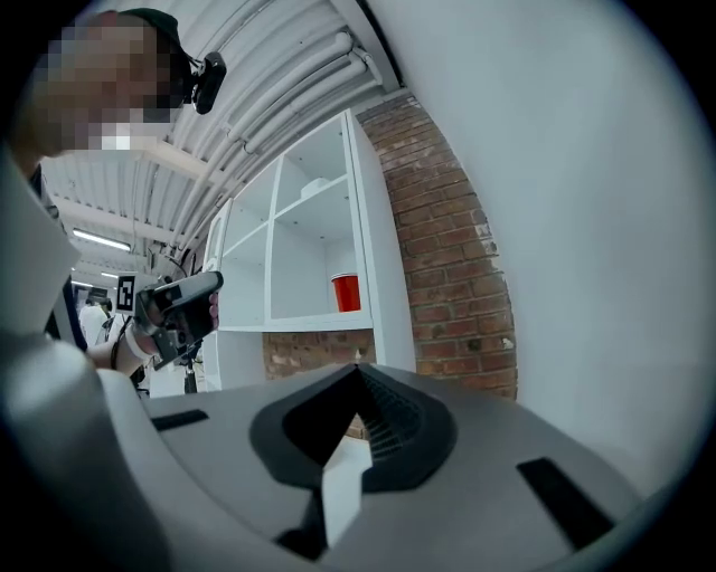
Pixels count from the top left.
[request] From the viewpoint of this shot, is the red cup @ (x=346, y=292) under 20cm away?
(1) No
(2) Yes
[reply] 1
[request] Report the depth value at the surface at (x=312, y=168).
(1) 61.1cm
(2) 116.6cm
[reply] 1
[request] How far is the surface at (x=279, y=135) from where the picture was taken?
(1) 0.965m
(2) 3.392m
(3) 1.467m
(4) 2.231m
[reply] 1
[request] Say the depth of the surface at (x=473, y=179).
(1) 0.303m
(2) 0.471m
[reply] 2
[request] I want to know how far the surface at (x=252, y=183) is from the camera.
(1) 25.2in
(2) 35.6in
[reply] 1
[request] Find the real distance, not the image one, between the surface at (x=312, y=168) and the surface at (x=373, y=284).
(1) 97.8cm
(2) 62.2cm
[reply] 2
